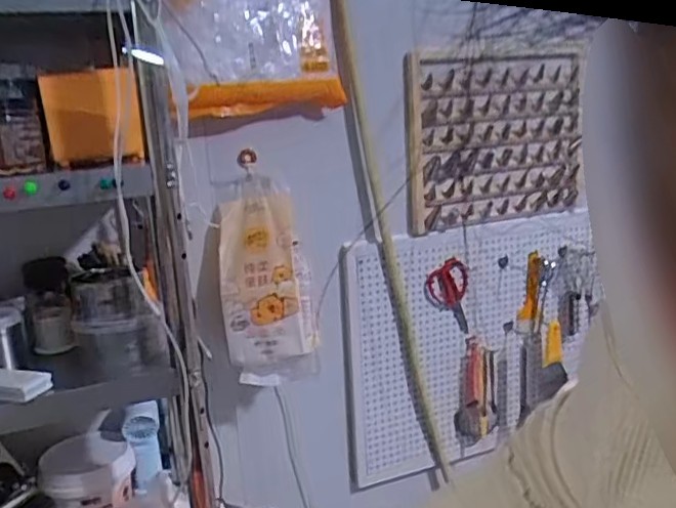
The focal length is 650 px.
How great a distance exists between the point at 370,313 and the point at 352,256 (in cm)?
11.3

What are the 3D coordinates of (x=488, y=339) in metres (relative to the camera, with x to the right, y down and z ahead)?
(0.301, 0.171, 1.294)

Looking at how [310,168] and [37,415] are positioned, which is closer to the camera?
[37,415]

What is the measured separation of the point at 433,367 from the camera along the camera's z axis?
126.8cm

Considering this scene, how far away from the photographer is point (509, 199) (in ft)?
4.106

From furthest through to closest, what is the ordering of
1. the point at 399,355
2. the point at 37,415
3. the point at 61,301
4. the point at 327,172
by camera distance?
the point at 399,355 > the point at 327,172 > the point at 61,301 > the point at 37,415

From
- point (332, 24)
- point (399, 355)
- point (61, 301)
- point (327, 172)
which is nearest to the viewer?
point (61, 301)

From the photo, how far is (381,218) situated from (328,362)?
27.3 centimetres

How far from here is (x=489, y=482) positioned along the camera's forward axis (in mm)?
513

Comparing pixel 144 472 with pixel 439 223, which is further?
pixel 439 223

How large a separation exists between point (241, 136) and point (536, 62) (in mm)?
590

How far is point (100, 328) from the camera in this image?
80.7cm

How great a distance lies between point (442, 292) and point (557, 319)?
27.3 cm

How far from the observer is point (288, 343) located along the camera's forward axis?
3.307ft

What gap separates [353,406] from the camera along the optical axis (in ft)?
3.997

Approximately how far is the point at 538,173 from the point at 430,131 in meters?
0.265

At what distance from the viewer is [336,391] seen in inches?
46.72

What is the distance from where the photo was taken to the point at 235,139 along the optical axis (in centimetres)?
102.8

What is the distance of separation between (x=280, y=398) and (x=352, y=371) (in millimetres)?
145

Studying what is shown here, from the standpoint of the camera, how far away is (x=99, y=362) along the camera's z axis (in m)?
0.803

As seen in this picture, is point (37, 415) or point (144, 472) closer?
point (37, 415)

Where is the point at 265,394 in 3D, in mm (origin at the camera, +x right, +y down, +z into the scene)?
(-125, 245, 1122)

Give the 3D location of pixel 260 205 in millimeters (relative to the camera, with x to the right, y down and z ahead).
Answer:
(-126, -79, 1052)
